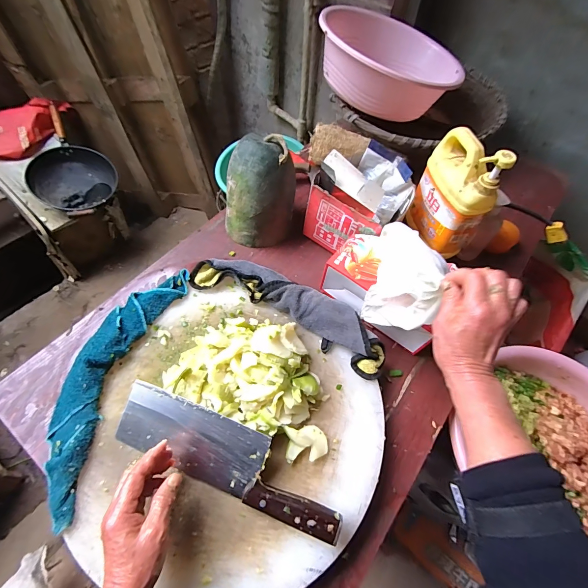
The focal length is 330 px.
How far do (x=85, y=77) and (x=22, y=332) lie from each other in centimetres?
119.7

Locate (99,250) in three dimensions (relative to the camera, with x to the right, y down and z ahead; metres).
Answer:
(-1.037, -0.234, 1.751)

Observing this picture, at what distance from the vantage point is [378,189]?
1.985ft

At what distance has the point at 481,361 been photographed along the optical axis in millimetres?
342

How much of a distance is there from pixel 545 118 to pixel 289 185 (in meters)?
0.842

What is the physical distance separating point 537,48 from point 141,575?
52.47 inches

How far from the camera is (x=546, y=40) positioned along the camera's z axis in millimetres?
842

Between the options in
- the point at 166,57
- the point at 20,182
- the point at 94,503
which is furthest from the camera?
the point at 20,182

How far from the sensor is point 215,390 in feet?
1.490

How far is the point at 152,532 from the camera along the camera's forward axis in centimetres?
33.7

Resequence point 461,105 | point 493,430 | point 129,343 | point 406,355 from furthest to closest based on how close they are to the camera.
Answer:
point 461,105, point 406,355, point 129,343, point 493,430

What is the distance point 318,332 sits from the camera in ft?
1.794

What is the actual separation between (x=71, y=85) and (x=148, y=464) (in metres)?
1.985

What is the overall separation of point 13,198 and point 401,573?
88.33 inches

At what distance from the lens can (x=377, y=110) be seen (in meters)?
0.768

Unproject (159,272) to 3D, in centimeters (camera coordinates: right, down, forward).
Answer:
(-27.3, -4.3, 66.6)

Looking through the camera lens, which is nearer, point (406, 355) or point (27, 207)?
point (406, 355)

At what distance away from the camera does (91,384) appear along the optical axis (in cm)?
48.1

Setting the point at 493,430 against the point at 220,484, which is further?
the point at 220,484

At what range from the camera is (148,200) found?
191.5 cm

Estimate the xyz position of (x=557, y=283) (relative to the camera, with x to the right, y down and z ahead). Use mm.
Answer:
(891, -37, 1109)

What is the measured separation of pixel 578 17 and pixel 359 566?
4.023 ft

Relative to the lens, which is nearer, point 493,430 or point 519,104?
point 493,430
